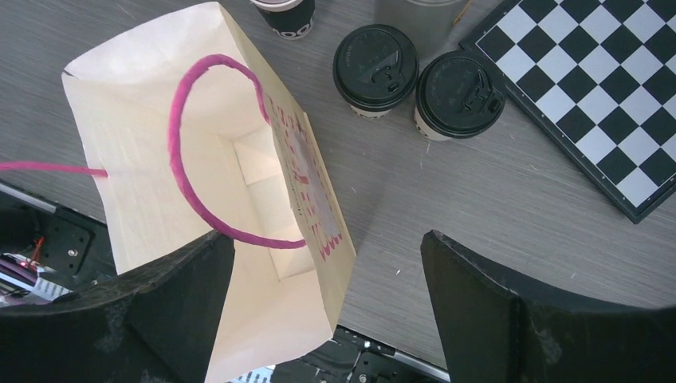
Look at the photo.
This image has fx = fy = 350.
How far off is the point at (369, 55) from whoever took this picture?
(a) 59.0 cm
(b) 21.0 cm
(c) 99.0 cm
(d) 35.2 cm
(d) 35.2 cm
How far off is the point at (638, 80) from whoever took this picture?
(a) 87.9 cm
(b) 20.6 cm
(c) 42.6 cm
(c) 42.6 cm
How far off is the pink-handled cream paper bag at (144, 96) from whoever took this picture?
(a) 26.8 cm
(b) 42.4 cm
(a) 26.8 cm
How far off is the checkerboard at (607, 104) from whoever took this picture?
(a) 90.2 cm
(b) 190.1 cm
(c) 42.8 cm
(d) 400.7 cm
(c) 42.8 cm
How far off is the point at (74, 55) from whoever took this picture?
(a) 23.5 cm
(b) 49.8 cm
(b) 49.8 cm
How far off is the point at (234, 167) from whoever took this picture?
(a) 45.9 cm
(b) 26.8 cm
(a) 45.9 cm
